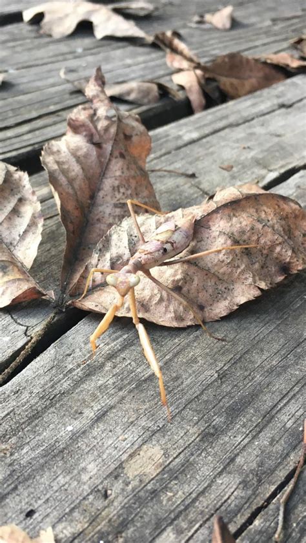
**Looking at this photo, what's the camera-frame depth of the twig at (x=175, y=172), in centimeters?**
32.7 centimeters

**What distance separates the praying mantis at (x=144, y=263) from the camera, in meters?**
0.262 meters

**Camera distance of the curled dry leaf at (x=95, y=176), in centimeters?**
28.7 centimeters

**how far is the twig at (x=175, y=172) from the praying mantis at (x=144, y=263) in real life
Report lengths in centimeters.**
7.5 centimeters

